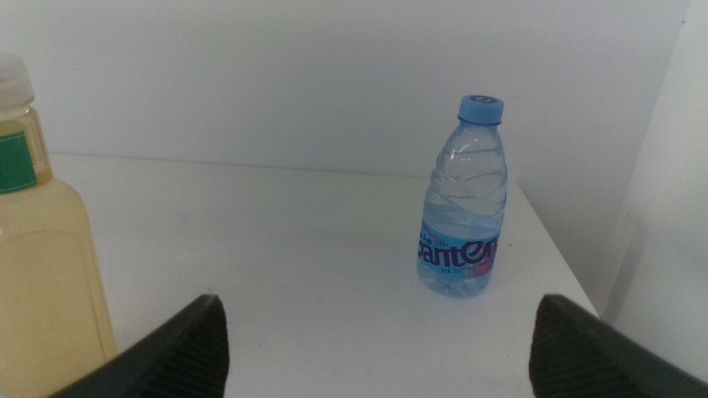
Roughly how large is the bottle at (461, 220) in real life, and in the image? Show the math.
Real size ≈ 16.1 cm
Opposite edges: (450, 296), (481, 95)
Size in the image = √((481 − 450)² + (296 − 95)²) = 203 px
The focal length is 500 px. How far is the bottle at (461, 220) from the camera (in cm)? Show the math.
Distance = focal length × real size ÷ size in the image = 500 × 16.1 ÷ 203 = 39.7 cm
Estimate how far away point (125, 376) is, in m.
0.079
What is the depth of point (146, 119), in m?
0.628
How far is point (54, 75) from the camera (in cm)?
60.7
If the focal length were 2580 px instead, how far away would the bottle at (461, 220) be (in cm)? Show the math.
Distance = focal length × real size ÷ size in the image = 2580 × 16.1 ÷ 203 = 204.6 cm
